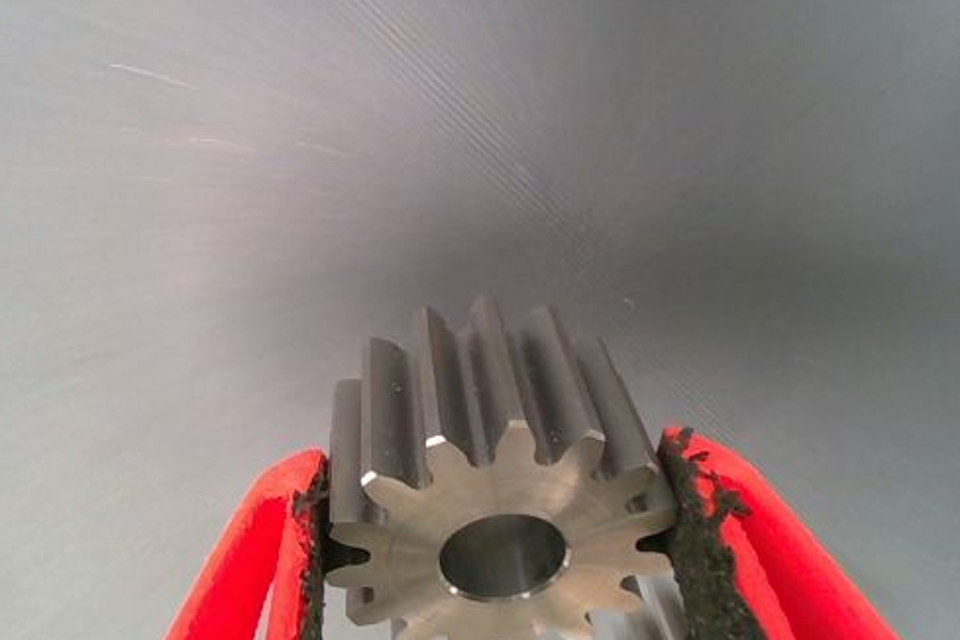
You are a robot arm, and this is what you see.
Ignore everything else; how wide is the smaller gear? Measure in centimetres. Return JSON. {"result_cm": 3.7}
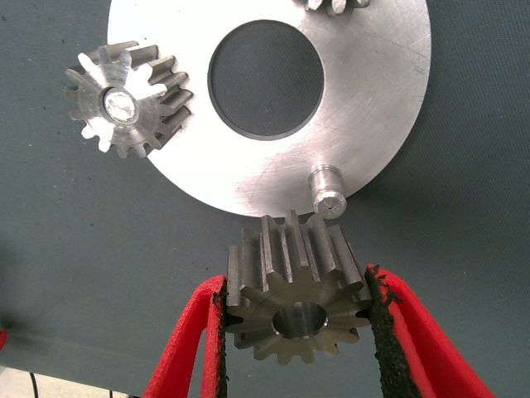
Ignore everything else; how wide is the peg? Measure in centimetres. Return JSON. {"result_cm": 1.4}
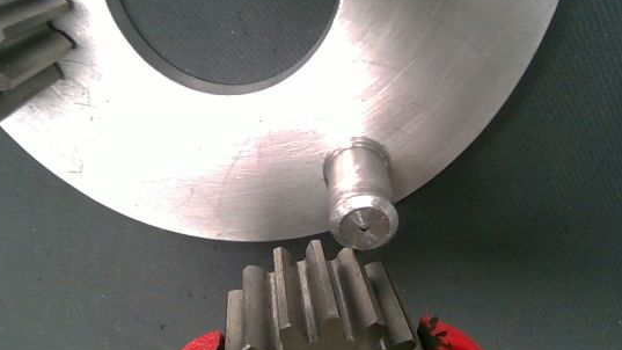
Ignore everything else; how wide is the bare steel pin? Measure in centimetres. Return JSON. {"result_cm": 1.4}
